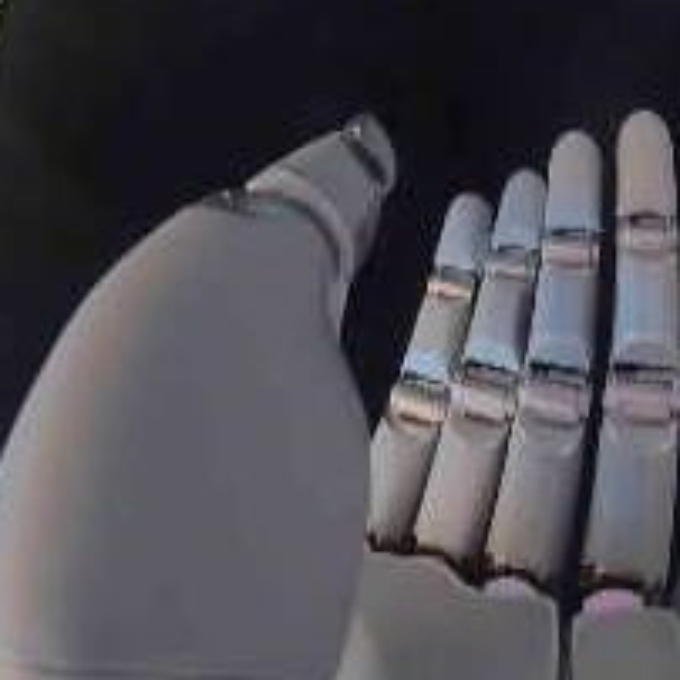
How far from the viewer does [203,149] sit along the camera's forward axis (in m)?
0.588

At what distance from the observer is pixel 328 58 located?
1.751 ft

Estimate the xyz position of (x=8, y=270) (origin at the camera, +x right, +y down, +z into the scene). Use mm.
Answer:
(-632, -93, 727)

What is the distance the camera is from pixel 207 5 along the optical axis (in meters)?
0.614

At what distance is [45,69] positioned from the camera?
2.458 feet

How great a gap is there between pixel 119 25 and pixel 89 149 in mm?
199

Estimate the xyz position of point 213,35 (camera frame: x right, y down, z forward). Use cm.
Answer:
(-18.8, -36.3, 60.3)

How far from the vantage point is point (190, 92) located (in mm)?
606

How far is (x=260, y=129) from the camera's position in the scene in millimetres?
562

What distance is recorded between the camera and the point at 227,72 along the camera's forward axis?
0.587 m

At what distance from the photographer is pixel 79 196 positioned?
26.37 inches

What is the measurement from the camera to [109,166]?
2.134ft

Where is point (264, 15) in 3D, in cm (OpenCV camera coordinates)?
(-10.5, -36.7, 57.3)
